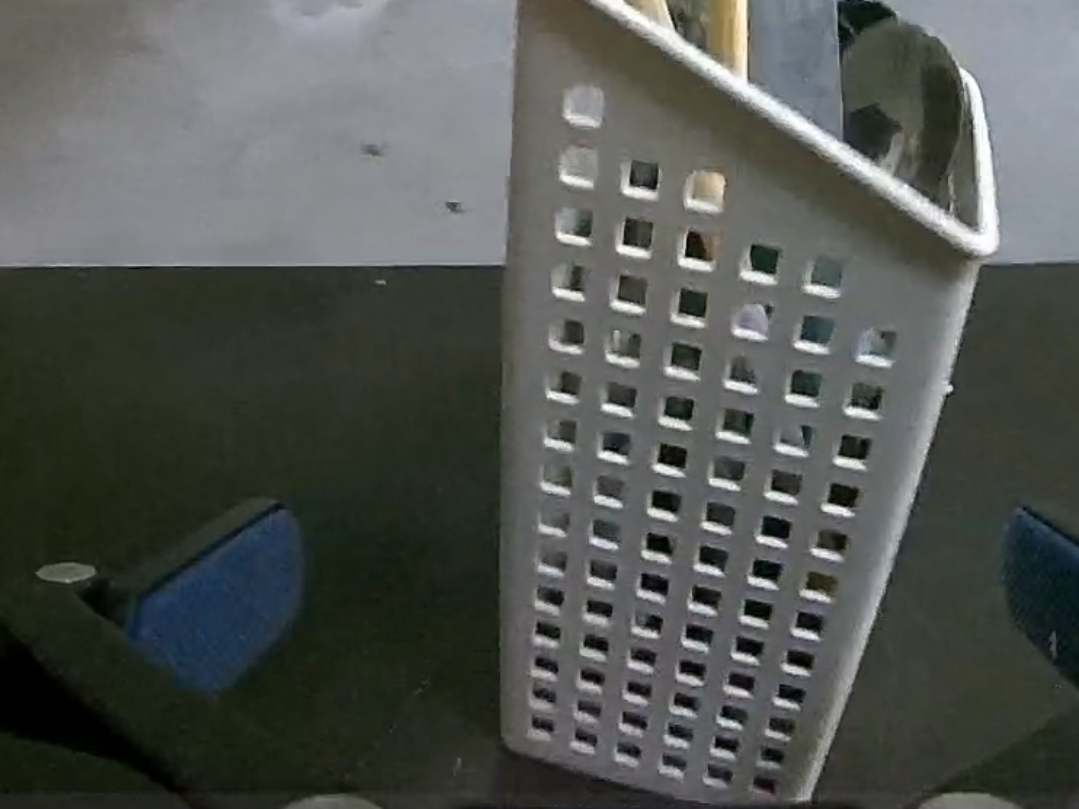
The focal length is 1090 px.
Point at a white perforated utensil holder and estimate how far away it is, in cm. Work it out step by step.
Location: (732, 312)
Edges: (503, 350), (951, 362)
Size in the image = √((951 − 503)² + (362 − 350)²) = 448 px
True size ≈ 7.5 cm
Depth = focal length × true size ÷ size in the image = 1090 × 7.5 ÷ 448 = 18.2 cm
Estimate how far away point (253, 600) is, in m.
0.119
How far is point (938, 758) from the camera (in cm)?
23.3
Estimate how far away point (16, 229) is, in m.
0.410
